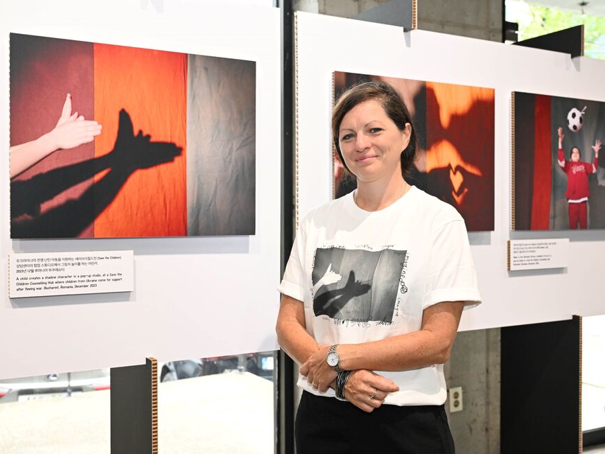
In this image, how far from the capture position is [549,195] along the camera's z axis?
3118 millimetres

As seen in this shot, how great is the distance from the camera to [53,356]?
6.91 ft

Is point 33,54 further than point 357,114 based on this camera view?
Yes

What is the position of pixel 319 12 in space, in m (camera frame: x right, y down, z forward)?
(0.08, -1.04, 3.03)

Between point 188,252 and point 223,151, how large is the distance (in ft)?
1.32

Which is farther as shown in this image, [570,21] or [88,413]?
[570,21]

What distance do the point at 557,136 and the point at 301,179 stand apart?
144cm

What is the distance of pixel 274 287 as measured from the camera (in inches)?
97.6

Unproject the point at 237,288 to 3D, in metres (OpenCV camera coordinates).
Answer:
(-0.25, 0.24, 2.41)

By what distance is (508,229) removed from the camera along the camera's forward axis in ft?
9.92

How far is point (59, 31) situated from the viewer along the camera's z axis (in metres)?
2.11

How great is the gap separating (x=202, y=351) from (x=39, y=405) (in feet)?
3.32

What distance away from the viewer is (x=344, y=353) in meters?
1.60

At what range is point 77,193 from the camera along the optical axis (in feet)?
6.97

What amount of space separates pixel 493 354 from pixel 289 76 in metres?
2.01

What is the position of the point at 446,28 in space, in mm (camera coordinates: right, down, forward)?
(795, -1093, 3468)

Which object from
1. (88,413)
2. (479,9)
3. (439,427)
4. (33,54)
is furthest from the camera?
(479,9)

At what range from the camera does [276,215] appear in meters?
2.48

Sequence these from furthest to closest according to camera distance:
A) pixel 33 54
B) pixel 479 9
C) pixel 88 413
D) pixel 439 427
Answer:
pixel 479 9 > pixel 88 413 > pixel 33 54 > pixel 439 427

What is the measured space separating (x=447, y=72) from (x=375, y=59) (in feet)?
1.31

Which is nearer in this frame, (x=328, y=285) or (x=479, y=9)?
(x=328, y=285)

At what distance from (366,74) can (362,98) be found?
976 millimetres

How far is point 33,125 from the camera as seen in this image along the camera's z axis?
6.76 feet
